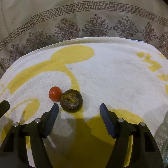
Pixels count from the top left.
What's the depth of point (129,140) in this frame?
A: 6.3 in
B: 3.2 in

B: 3.2 in

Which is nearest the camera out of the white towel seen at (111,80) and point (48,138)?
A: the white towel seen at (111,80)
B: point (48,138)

B: point (48,138)

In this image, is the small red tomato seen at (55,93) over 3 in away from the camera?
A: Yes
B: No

A: Yes

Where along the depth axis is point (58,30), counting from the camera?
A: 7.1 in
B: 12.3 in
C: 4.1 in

B: 12.3 in

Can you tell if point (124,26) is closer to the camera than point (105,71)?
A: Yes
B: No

B: No

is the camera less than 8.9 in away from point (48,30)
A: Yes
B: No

B: No

